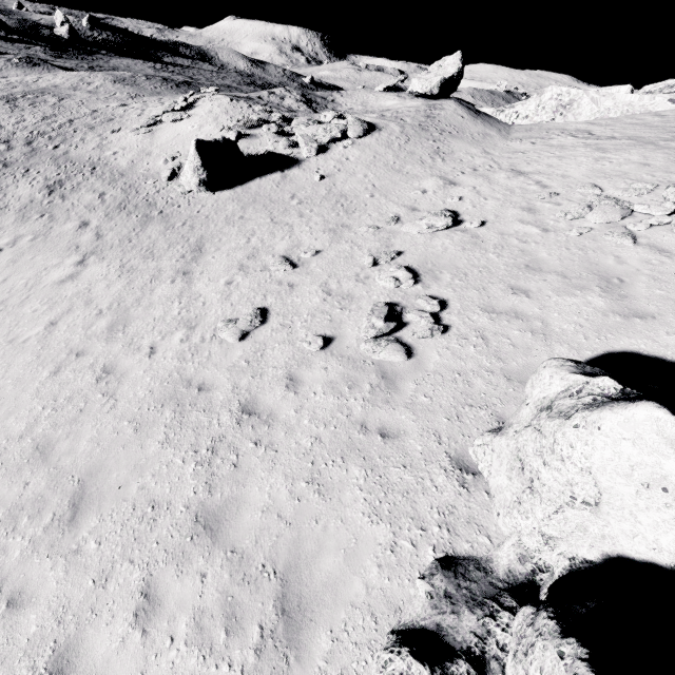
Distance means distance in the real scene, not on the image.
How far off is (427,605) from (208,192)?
18.1 m

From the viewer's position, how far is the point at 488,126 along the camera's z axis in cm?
2142

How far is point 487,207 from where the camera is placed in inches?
495

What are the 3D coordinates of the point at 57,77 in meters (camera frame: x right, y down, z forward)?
(-30.67, -28.48, 36.97)

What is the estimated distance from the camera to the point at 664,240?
29.5 feet

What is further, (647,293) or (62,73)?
(62,73)

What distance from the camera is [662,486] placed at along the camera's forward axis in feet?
10.2

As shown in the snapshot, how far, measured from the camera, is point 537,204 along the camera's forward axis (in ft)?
39.5

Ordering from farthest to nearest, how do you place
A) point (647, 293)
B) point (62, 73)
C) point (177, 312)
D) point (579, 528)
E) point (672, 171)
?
point (62, 73)
point (672, 171)
point (177, 312)
point (647, 293)
point (579, 528)

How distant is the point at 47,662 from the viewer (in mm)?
4312

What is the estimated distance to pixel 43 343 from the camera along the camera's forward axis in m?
9.65

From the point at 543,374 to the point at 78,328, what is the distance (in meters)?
11.9

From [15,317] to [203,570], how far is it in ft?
36.0

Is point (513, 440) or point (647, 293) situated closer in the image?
point (513, 440)

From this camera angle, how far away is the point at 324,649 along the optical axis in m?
4.03

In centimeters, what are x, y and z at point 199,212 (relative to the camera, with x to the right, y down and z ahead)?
(-631, -573, 1546)

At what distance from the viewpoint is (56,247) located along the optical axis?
14031mm

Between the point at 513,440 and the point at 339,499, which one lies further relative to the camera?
the point at 339,499

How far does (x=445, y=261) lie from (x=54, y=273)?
1410cm

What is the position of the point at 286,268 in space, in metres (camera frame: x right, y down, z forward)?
(-1.65, -2.23, 10.91)

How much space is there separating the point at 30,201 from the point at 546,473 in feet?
77.8

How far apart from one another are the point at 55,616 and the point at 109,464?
230 centimetres

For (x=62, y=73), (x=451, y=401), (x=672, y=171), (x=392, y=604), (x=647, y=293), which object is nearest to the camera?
(x=392, y=604)
